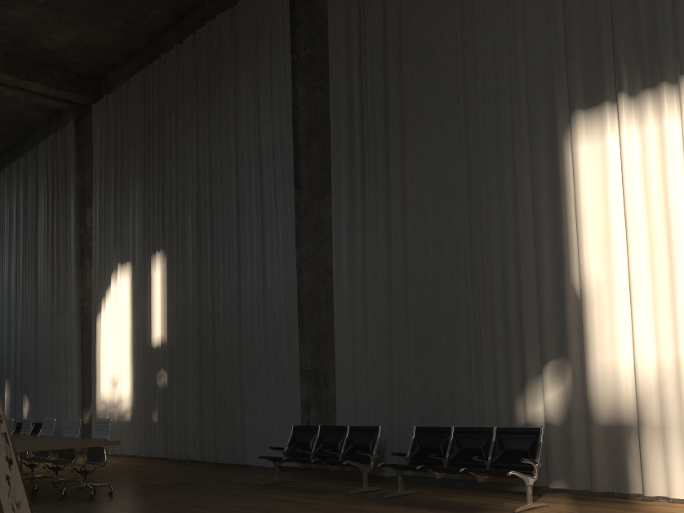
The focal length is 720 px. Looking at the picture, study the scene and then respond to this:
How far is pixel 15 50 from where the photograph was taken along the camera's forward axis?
17058 mm

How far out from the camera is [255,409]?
12.4m

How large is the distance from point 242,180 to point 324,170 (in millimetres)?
2072

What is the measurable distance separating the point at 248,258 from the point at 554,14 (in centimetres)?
651

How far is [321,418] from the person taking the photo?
1136cm

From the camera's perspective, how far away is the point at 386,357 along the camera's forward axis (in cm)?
1020

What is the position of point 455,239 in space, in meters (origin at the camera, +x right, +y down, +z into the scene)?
(1.50, -0.22, 9.62)

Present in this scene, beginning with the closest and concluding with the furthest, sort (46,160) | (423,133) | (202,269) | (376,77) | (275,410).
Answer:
(423,133) < (376,77) < (275,410) < (202,269) < (46,160)

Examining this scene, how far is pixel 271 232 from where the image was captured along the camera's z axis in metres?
12.6

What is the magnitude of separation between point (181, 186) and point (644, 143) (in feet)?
31.3

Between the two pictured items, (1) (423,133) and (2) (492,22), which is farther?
(1) (423,133)

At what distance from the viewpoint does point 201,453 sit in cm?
1340

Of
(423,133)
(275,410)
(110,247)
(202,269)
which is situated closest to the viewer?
(423,133)

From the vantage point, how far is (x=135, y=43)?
16.9 m

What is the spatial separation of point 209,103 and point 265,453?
6.93 metres

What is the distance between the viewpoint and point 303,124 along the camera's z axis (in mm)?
12514

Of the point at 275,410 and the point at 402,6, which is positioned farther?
the point at 275,410

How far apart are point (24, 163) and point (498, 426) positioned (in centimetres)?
1777

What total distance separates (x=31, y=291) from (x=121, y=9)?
351 inches

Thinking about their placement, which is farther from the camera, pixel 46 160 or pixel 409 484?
pixel 46 160

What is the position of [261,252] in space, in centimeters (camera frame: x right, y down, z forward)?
(-141, -6, 1268)

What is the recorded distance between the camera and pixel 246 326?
12831mm

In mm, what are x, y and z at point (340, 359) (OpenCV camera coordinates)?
(-20, 1585, 10956)
